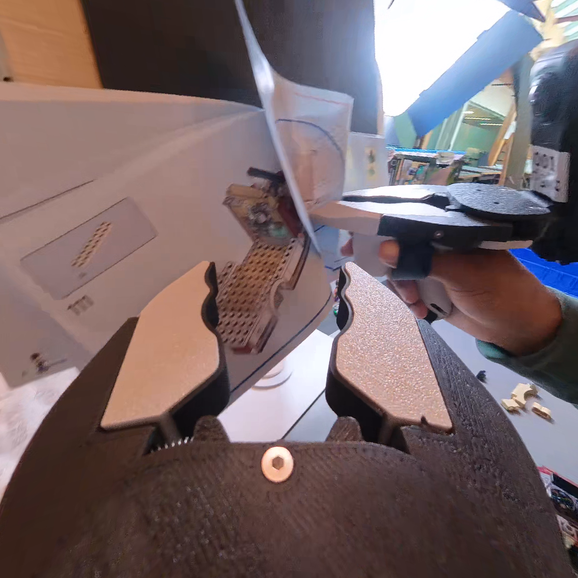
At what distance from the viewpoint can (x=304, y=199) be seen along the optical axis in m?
0.189

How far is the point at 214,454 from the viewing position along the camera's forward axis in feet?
0.169

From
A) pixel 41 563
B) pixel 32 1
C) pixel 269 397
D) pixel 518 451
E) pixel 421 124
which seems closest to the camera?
pixel 41 563

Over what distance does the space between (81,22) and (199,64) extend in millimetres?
58

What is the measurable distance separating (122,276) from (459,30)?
64.4cm

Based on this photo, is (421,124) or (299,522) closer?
(299,522)

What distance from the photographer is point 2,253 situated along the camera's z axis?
10.7 centimetres

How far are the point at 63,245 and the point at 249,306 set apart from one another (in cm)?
9.3

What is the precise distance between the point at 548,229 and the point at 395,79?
52.4 centimetres

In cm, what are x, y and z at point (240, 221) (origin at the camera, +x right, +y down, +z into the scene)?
(-3.0, -4.1, 15.6)

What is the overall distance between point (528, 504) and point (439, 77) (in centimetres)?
71.9

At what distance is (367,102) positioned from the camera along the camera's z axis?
0.291 meters

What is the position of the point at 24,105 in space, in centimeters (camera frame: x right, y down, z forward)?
(-11.3, -7.8, 10.6)

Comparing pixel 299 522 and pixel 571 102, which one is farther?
pixel 571 102

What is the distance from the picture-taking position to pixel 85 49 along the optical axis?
11.9 cm

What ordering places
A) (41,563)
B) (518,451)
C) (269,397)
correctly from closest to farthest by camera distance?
(41,563)
(518,451)
(269,397)

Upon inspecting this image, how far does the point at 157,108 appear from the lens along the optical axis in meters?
0.133

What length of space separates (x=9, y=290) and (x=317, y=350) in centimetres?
33.6

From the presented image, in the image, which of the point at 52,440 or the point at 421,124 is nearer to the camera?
the point at 52,440

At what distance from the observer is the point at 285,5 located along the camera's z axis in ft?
0.636

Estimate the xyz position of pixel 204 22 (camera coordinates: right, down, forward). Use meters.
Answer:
(-0.052, -0.161, 0.154)

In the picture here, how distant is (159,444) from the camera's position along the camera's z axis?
2.41 inches

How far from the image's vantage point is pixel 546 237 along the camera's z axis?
0.177m
